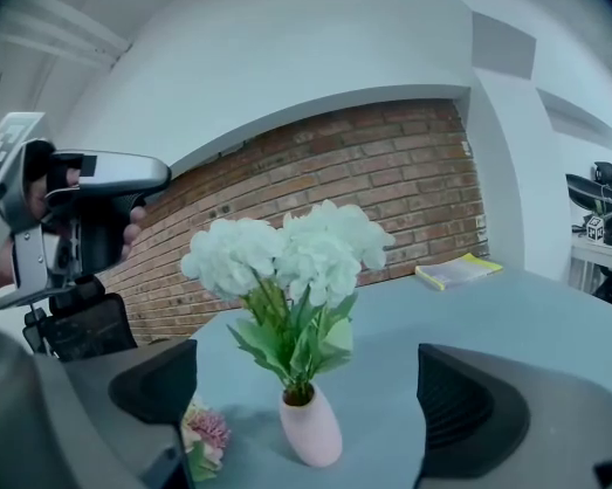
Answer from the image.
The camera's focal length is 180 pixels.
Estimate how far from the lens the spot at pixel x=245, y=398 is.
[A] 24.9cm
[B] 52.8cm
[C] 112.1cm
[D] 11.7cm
A
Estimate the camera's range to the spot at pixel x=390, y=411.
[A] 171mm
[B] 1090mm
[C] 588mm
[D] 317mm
A
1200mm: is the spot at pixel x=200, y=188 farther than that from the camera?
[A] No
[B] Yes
A
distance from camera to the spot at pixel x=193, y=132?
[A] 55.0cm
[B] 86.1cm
A
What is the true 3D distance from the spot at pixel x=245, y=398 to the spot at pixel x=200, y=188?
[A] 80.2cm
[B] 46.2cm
A
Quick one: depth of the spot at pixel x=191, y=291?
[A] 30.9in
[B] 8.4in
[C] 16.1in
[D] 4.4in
A
